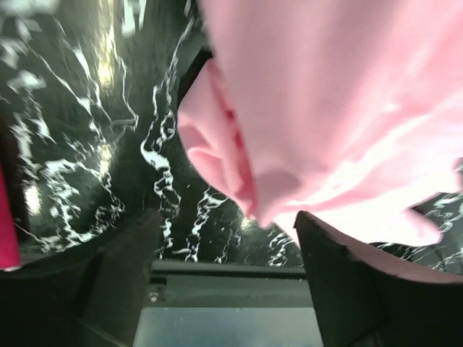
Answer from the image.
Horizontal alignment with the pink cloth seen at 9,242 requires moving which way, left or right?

Pretty sure it's left.

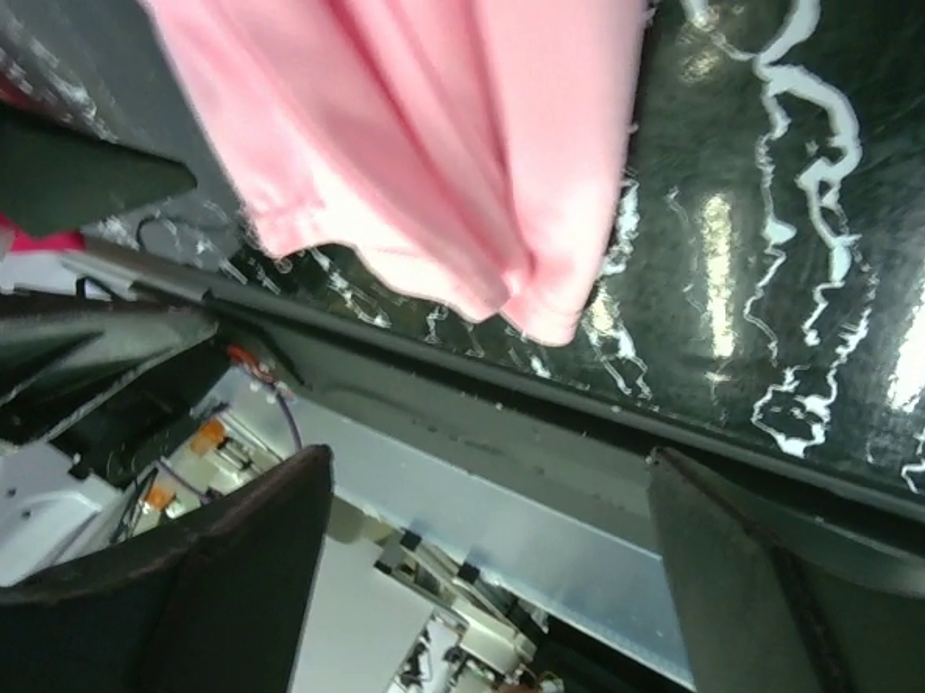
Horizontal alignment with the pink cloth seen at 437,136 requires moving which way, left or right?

Pretty sure it's left.

